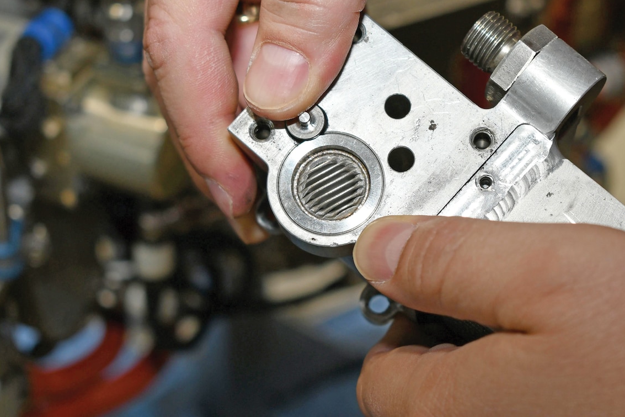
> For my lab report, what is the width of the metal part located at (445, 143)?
roughly 51 mm
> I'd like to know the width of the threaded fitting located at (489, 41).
roughly 16 mm
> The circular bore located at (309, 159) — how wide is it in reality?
roughly 31 mm
